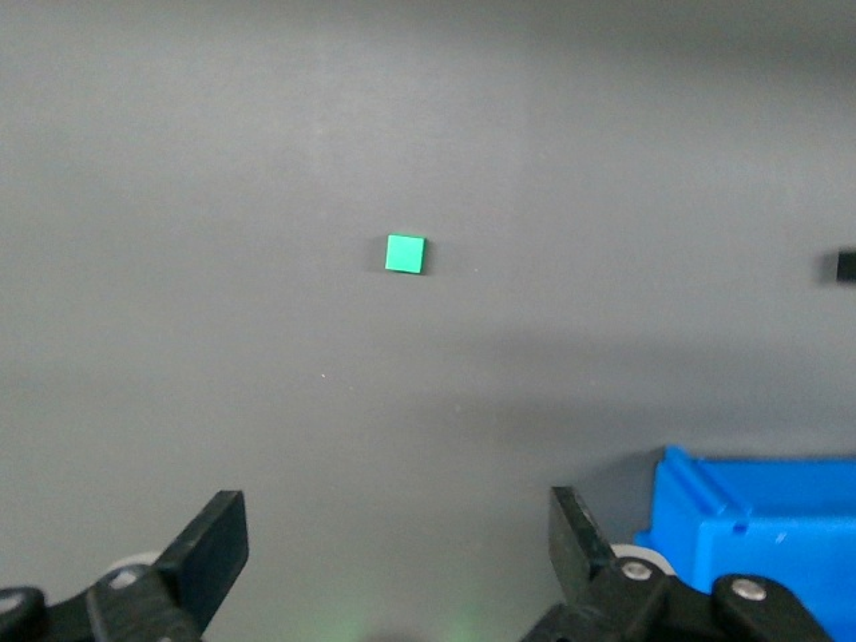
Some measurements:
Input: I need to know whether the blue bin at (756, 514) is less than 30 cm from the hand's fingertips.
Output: no
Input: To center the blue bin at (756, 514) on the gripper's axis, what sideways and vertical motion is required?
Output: right 30.6 cm; down 13.6 cm
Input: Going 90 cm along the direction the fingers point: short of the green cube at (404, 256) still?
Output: no
